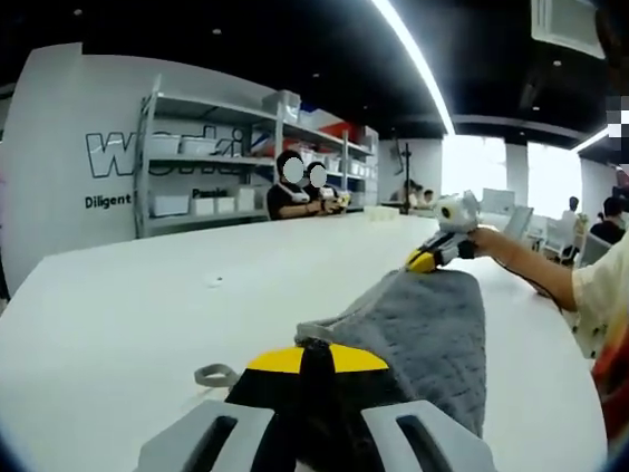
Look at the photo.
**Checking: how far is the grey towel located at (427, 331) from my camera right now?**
0.7 ft

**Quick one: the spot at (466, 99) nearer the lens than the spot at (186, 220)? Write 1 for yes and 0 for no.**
0

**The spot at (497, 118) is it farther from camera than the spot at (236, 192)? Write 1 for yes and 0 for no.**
1

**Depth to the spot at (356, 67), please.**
9.2 ft

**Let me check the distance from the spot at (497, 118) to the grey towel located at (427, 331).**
19.3 ft

